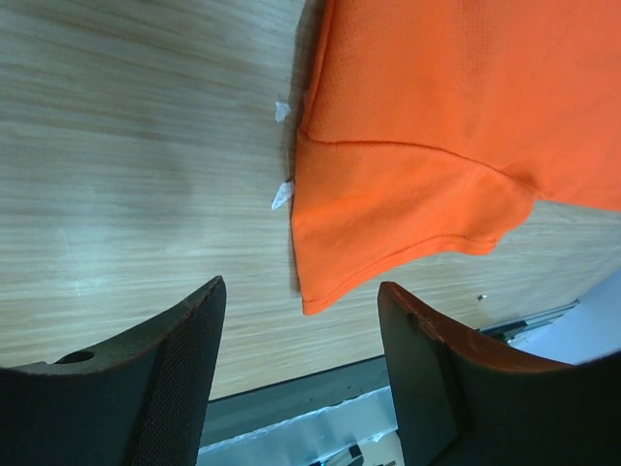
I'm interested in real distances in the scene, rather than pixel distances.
How far is point <223, 203> from point <157, 204>?

1 inch

How much extra depth does point <396, 249> have over point <157, 204>?
1: 7 inches
2: 4 inches

2: 4 inches

please estimate depth for point <223, 203>
1: 11 inches
2: 22 inches
3: 6 inches

3: 6 inches

Does the camera see point <376, 197> from a shorter distance than point <369, 369>?
1: No
2: Yes

2: Yes

Could you estimate how far point <346, 332> is from the camera?
1: 42 inches
2: 23 inches
3: 7 inches
4: 13 inches

4: 13 inches

